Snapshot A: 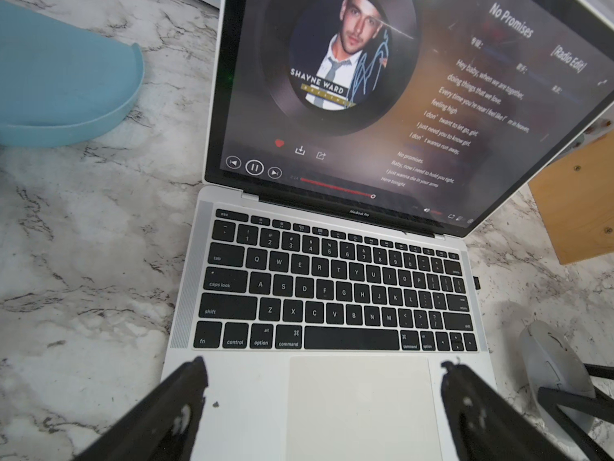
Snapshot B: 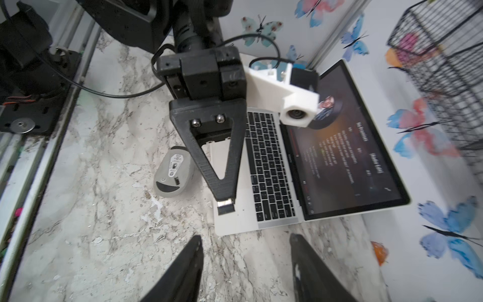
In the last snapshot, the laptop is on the right.
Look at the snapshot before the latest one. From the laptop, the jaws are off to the left as seen in the photo.
